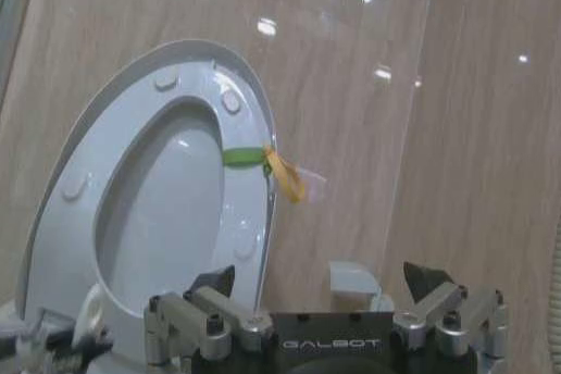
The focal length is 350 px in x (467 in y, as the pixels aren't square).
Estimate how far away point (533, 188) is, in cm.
39.5
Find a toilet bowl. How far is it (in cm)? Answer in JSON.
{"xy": [144, 211], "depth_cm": 64.0}
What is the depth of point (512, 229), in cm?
41.6
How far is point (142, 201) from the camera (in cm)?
64.4
